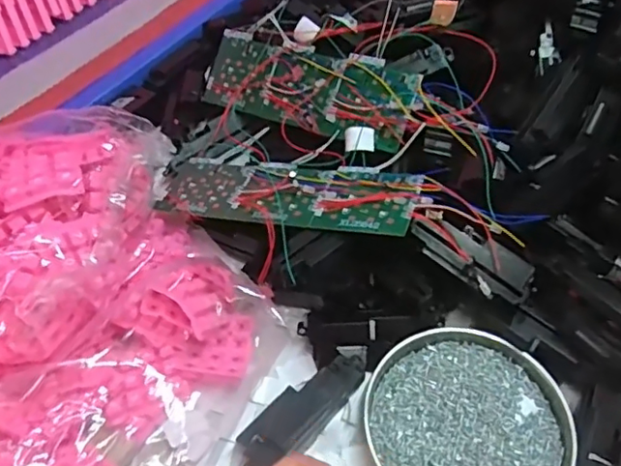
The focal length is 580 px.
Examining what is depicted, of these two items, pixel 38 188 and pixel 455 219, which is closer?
pixel 38 188

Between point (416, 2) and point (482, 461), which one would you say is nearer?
point (482, 461)

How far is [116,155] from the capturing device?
458mm

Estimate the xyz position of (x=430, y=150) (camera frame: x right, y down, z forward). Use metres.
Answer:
(0.094, -0.065, 0.456)

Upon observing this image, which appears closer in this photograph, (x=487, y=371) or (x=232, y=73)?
(x=487, y=371)

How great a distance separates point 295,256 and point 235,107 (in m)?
0.205

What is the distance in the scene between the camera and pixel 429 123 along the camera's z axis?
18.11 inches

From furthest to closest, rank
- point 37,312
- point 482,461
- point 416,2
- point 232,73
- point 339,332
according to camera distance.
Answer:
1. point 232,73
2. point 416,2
3. point 339,332
4. point 482,461
5. point 37,312

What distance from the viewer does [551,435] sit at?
39.6 centimetres

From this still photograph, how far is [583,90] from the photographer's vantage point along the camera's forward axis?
1.495 feet

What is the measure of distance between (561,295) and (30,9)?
61.5cm

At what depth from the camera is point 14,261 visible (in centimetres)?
34.5

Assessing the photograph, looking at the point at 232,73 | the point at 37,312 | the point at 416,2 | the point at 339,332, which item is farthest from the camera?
the point at 232,73

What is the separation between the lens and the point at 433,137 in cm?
46.5

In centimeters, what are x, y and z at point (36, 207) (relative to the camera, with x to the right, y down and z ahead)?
(-18.1, -1.7, 38.3)

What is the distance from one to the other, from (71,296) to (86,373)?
0.072m

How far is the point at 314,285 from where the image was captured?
16.67 inches

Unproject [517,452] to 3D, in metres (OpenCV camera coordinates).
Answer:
(0.137, 0.145, 0.384)

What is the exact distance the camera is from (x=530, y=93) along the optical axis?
0.478m

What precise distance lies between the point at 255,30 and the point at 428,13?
168 mm

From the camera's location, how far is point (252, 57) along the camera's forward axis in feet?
1.854

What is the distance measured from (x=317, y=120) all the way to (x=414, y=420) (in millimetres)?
263

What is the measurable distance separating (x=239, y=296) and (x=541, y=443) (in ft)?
0.796
